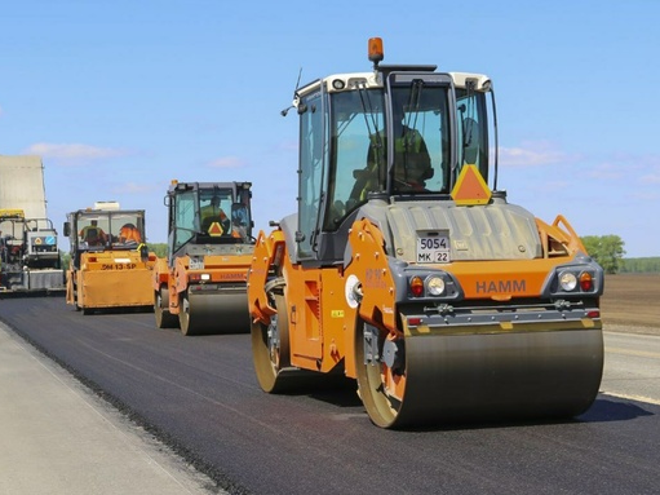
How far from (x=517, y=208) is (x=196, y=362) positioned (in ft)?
22.8

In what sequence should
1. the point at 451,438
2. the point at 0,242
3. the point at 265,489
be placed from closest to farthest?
1. the point at 265,489
2. the point at 451,438
3. the point at 0,242

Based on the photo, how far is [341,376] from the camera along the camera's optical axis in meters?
11.4

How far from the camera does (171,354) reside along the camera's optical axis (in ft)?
53.5

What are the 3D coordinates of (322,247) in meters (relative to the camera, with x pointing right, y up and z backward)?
(-0.07, 0.00, -9.90)

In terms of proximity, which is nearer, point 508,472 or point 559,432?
point 508,472

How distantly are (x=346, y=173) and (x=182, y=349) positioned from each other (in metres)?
8.08

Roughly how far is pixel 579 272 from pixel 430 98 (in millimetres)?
2201

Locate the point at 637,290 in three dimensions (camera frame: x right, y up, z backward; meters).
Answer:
(11.77, -1.63, -44.31)

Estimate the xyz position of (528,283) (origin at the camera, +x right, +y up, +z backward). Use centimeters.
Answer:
(142, -26, -824)

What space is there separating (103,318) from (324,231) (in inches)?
688

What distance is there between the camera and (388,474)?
705cm

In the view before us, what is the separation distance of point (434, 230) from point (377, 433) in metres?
1.58

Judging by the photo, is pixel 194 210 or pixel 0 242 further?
pixel 0 242

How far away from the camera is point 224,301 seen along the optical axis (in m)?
20.2

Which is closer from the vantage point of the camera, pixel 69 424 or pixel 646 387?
pixel 69 424

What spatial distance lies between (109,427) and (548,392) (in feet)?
11.7

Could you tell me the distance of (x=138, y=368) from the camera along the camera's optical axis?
14.2 meters

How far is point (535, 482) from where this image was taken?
667 centimetres

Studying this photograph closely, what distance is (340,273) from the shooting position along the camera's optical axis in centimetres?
943

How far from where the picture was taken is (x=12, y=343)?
19.3 meters

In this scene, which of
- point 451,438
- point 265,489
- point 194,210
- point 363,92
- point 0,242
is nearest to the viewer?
point 265,489

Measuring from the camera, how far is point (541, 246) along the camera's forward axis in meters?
8.75
